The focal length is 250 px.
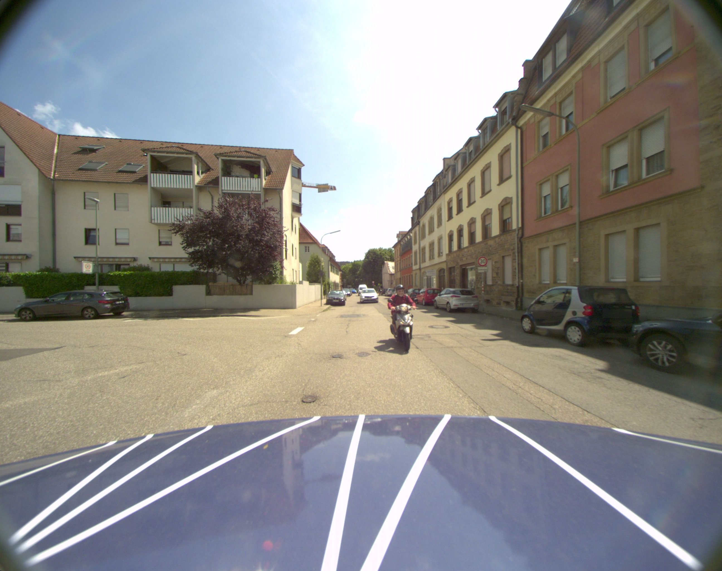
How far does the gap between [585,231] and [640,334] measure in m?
7.67

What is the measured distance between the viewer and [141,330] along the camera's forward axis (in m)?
10.00

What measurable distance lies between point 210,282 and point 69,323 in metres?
7.90

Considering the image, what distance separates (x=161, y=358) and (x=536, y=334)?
11.0 meters

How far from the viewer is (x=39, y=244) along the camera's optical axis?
17873 mm

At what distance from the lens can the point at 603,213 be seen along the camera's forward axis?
32.3ft

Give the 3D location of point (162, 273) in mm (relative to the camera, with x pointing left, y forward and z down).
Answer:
(12905, 16344, -957)

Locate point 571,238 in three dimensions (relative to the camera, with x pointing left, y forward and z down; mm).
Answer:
(-9219, 11192, -2201)

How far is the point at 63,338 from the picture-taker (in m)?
8.61

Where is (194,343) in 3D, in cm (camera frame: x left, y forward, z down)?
(506, 763, 166)

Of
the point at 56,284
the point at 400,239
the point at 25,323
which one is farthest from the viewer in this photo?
the point at 400,239

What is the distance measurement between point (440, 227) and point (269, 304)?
1999 cm

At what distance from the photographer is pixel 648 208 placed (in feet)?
27.0

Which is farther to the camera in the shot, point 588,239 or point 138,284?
point 138,284

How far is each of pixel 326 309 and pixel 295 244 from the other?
12.7 meters

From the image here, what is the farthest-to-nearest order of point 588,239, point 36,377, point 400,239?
point 400,239
point 588,239
point 36,377

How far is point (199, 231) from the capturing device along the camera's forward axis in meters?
15.4

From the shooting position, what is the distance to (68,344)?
762 cm

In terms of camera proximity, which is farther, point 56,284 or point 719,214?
point 56,284

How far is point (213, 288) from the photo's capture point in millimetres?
17025

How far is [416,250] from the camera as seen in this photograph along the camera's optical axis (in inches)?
1541

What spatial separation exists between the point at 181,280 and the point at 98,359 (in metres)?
11.8
